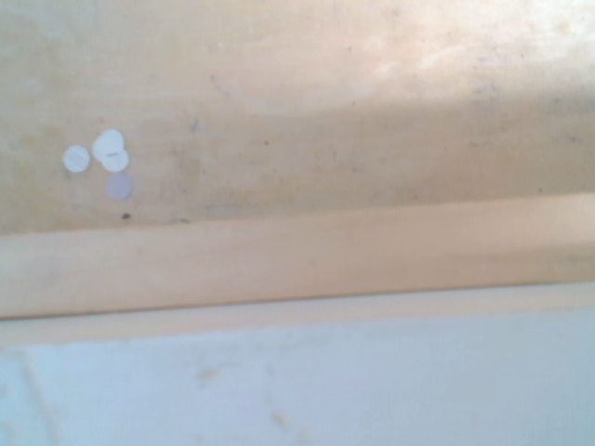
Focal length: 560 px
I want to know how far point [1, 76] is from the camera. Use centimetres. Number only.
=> 16.8
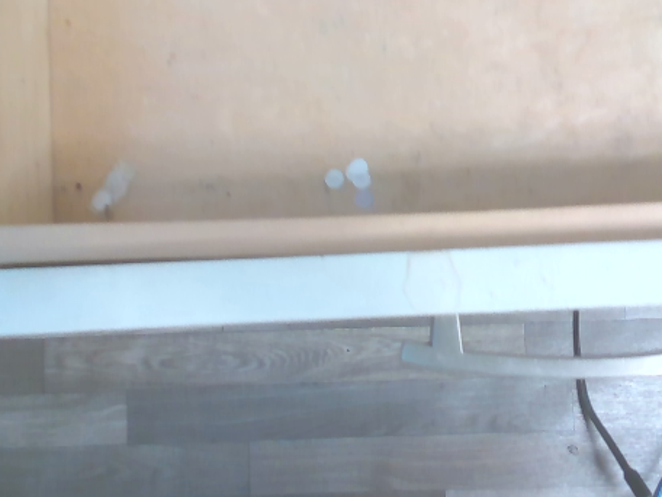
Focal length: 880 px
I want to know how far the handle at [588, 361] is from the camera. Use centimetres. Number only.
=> 31.9
